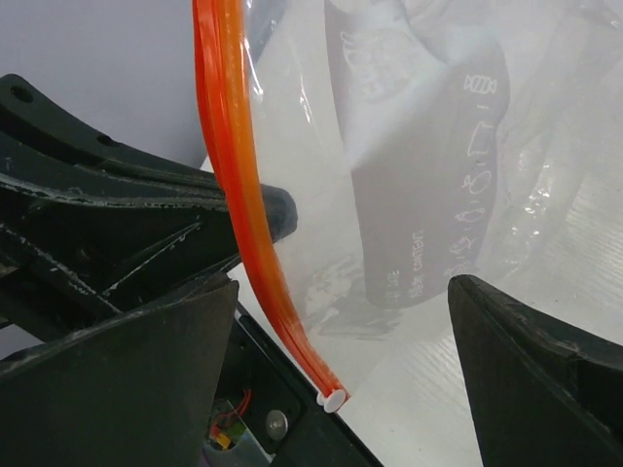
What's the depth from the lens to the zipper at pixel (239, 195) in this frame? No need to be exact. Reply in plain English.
Its depth is about 13 cm.

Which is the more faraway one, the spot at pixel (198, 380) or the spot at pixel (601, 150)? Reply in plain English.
That's the spot at pixel (601, 150).

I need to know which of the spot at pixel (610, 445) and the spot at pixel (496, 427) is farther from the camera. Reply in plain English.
The spot at pixel (496, 427) is the farther one.

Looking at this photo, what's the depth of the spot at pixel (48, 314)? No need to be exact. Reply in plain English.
The camera is 16 cm from the spot at pixel (48, 314).

